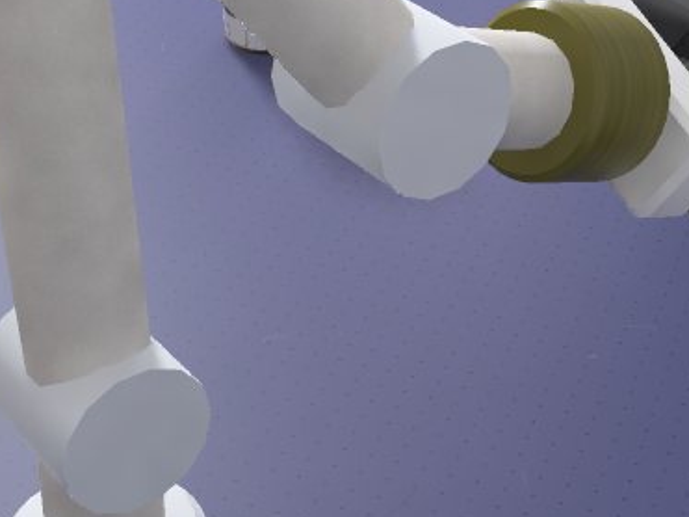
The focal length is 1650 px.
(1) What's the range from the camera to the point at (416, 164) in inches? Just the number.
Solution: 20.4
(2) Need the closer of the point at (8, 434) and the point at (177, 514) to the camera.
Solution: point at (177, 514)
(3) what depth is the point at (93, 488) at
Answer in inches. Just the number.
Solution: 20.5
(4) At what distance from the camera does the point at (351, 450) appear in inches? Just the number.
Solution: 26.3
(5) Find the depth of the point at (333, 185). Answer in inches. Just the number.
Solution: 33.1
(6) Could you estimate how far the point at (556, 62) is from the camera in inches? Just the number.
Solution: 22.4
